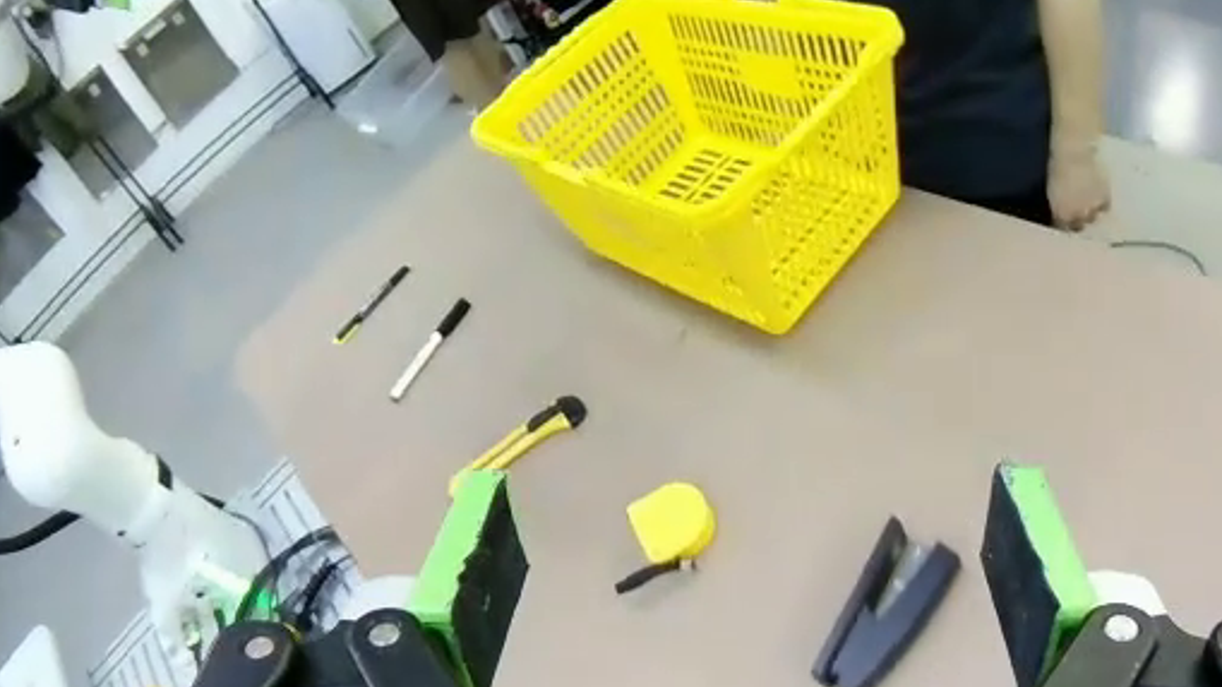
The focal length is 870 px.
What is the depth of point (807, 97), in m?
0.82
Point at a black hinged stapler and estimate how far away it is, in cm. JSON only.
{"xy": [887, 604], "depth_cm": 51.2}
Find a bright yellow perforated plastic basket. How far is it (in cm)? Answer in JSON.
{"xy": [695, 140], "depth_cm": 96.7}
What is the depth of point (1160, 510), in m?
0.51
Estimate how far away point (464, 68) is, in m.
2.51
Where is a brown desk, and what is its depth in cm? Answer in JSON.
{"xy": [1127, 392], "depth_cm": 58.2}
